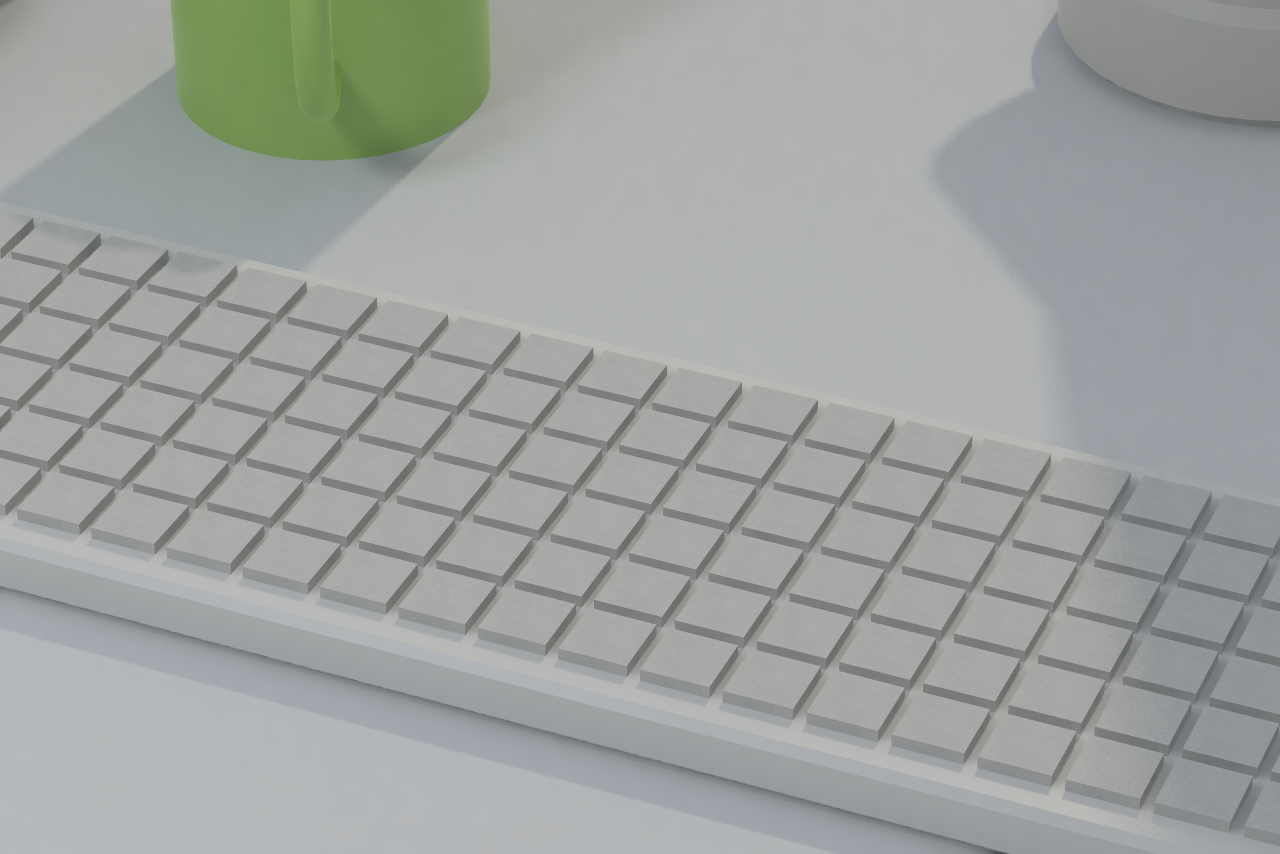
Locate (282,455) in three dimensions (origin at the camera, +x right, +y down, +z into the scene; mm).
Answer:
(-81, 6, 979)

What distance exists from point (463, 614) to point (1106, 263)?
231 millimetres

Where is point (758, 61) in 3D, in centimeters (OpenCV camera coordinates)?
(3.2, -9.9, 116.5)

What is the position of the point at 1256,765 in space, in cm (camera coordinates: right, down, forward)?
(12.7, 7.0, 88.3)

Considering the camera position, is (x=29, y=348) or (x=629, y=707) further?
(x=29, y=348)

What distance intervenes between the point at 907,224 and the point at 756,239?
0.129ft

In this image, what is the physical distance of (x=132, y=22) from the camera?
1185mm

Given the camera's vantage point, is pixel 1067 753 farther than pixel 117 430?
No

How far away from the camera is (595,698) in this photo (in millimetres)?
909

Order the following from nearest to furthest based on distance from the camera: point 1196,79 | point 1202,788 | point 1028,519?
point 1202,788, point 1028,519, point 1196,79

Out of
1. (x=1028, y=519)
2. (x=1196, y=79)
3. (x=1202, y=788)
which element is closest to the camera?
(x=1202, y=788)

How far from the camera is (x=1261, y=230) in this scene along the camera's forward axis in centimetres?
109.1

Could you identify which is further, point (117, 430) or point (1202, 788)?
point (117, 430)

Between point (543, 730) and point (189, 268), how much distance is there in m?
0.185

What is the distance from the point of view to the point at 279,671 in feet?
3.082

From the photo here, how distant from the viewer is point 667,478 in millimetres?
970

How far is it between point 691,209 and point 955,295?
0.077m

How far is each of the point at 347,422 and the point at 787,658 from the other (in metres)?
0.134

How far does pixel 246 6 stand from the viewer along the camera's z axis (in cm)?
110.1

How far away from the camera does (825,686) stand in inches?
35.67

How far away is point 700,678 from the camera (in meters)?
0.909

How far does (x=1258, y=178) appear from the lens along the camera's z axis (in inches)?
43.79

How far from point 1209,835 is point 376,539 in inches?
7.89
